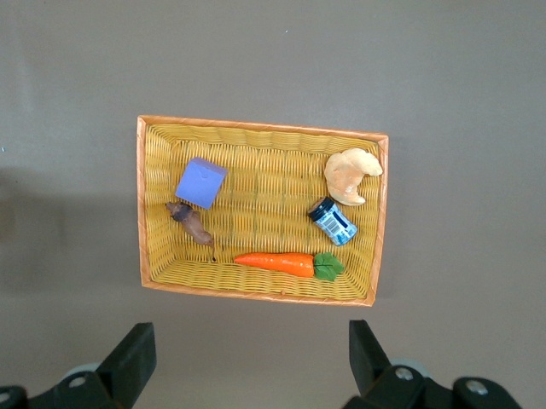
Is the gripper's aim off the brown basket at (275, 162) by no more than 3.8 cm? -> no
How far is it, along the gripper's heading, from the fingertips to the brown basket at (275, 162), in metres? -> 0.419
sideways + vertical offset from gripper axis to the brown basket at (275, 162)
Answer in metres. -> right by 0.016; up by 0.087
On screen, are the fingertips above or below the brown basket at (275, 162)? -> below
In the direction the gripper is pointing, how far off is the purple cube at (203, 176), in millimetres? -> 365
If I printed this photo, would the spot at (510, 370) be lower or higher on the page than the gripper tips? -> lower
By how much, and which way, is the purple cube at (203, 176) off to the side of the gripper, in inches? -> left by 3.9
